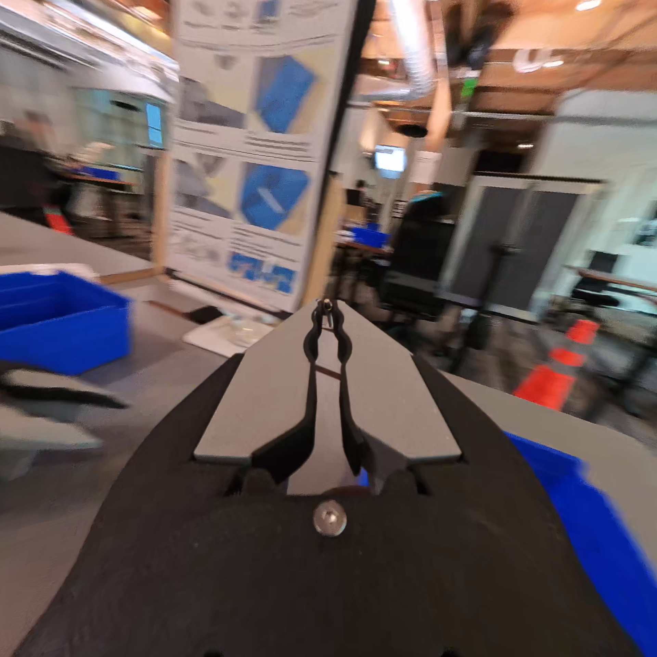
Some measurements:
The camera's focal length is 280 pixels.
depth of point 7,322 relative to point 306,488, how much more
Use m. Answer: The difference in camera distance, point 7,322 minus point 306,488, is 0.143m.
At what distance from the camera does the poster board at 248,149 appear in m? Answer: The scene depth at the poster board at 248,149 is 0.394m.
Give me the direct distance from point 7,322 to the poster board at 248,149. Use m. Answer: From point 7,322 to the poster board at 248,149 it is 0.494m.
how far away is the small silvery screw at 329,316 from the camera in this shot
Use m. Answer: The scene depth at the small silvery screw at 329,316 is 0.136m.
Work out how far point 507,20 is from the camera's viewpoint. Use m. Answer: The distance between the camera and point 507,20 comes out to 3.228m.
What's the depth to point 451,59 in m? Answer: Point 451,59 sits 3.507m from the camera.
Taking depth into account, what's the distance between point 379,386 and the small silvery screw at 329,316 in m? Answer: Point 379,386 and the small silvery screw at 329,316 are 0.060m apart.
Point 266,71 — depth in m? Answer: The z-distance from the camera to point 266,71 is 0.361m.
